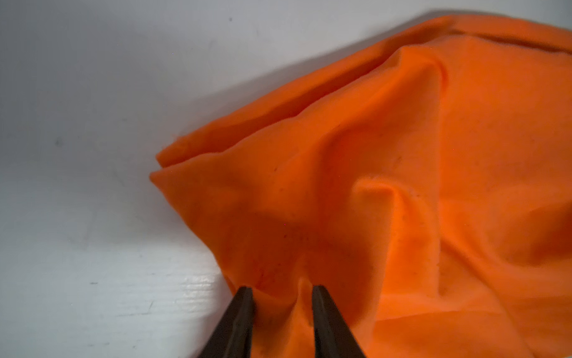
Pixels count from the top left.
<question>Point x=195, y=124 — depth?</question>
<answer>Measured from the camera, point x=195, y=124 is 12.3cm away.</answer>
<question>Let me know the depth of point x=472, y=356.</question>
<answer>From the lens, point x=472, y=356 is about 16.7cm away.</answer>
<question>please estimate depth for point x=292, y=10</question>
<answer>Point x=292, y=10 appears at a camera distance of 13.1cm.</answer>
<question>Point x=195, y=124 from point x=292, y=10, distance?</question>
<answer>Measured point to point, point x=195, y=124 and point x=292, y=10 are 9.0cm apart.</answer>
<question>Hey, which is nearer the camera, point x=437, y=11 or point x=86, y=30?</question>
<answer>Between point x=437, y=11 and point x=86, y=30, the one closer to the camera is point x=86, y=30.</answer>
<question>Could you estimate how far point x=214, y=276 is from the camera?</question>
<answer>In camera coordinates, point x=214, y=276 has a depth of 13.5cm.</answer>
